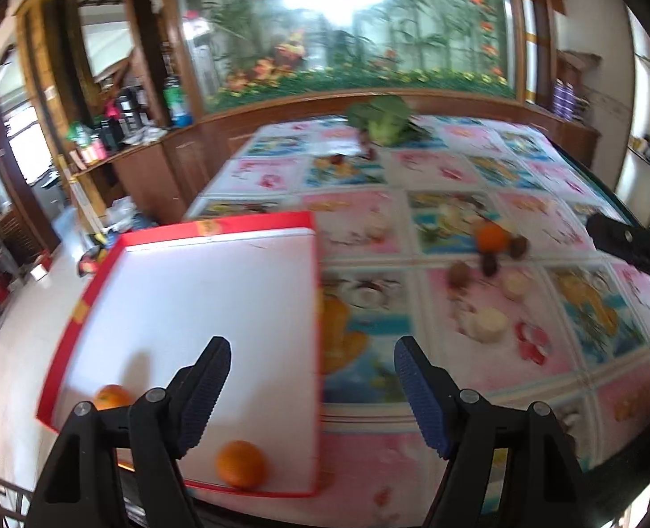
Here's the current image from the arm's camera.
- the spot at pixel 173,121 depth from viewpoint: 120cm
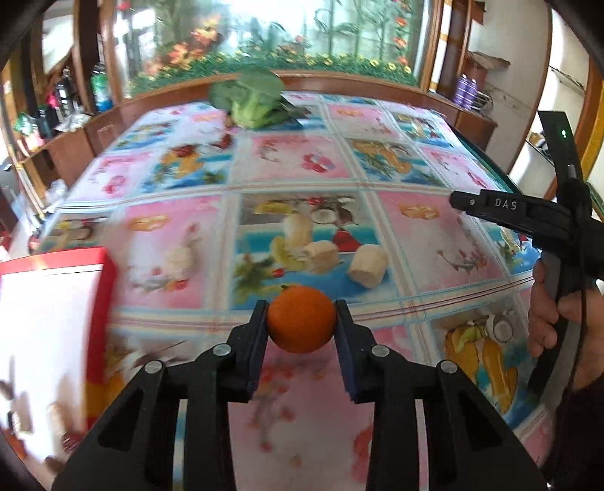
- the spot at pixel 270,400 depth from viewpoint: 12cm
